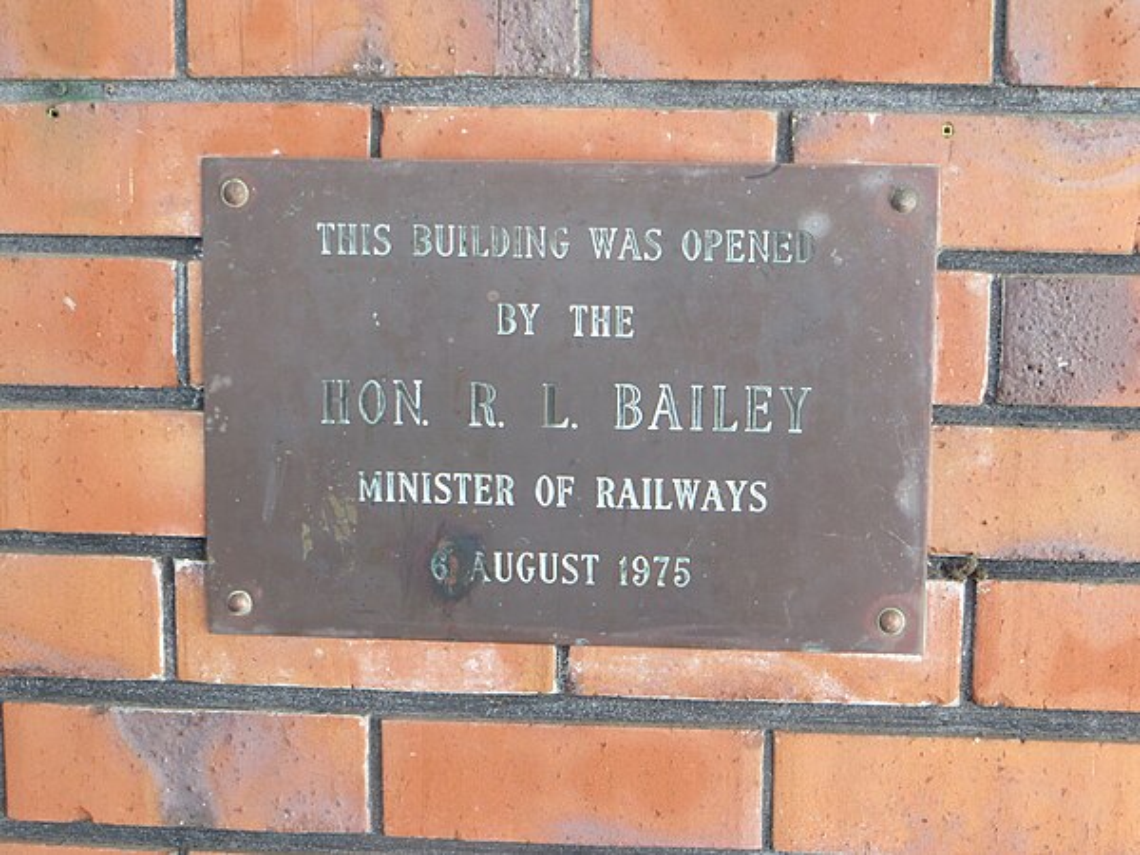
What does the weathered plaque surface at [569, 399] measure lengthwise?
A. 907 millimetres B. 425 millimetres C. 291 millimetres D. 621 millimetres
B

Along its longest axis, how long is the brick at [580, 133]?
A. 229 millimetres B. 140 millimetres
A

For this image, determine the depth of the weathered plaque surface at [569, 399].
A. 966 millimetres B. 571 millimetres
A

